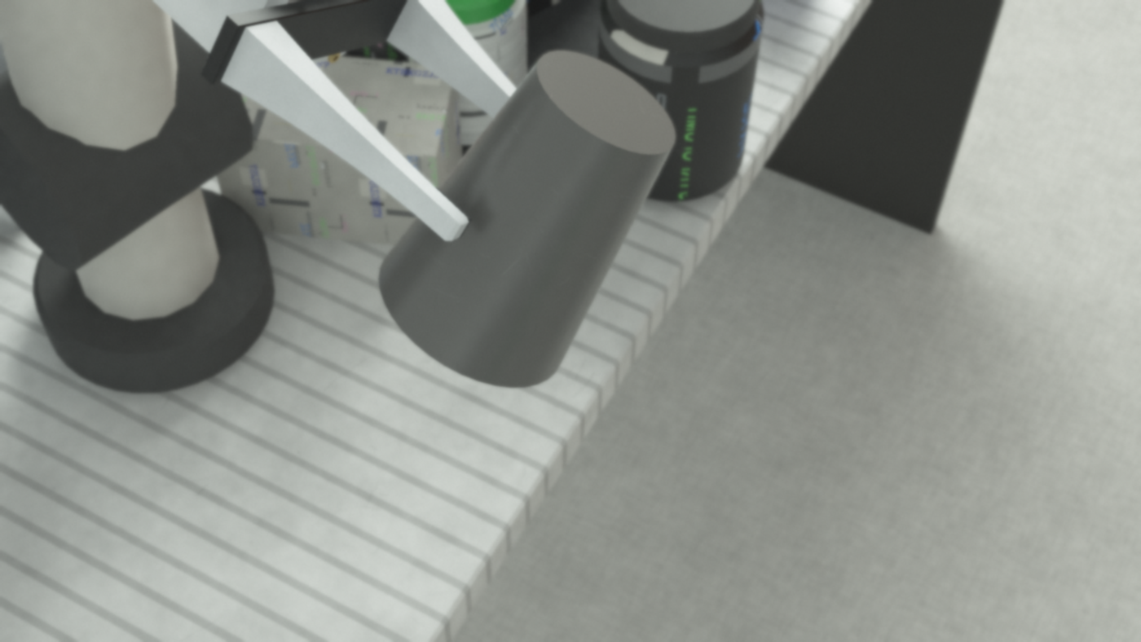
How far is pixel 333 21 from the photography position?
0.518 m

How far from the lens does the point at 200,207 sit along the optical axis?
0.809 metres

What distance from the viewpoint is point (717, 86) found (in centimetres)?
84.6

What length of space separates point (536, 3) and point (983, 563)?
90.7cm

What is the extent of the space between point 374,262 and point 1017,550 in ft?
3.276

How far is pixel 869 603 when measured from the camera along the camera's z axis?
1618 mm

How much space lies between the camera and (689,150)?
2.888 feet

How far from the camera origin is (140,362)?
2.666 feet

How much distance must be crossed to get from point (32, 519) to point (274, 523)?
4.80 inches

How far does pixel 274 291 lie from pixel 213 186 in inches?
3.75

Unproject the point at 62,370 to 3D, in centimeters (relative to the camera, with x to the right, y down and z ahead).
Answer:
(-27.4, 2.7, 84.8)

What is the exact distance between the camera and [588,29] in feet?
3.313

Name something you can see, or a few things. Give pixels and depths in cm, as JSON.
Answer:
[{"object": "cup", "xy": [530, 223], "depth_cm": 47.5}]

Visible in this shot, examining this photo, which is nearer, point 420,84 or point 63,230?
point 63,230

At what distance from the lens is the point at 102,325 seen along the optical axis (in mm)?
822

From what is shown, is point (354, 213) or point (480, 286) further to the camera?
point (354, 213)

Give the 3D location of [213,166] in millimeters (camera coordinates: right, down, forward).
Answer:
(-174, -75, 767)

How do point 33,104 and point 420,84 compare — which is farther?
point 420,84
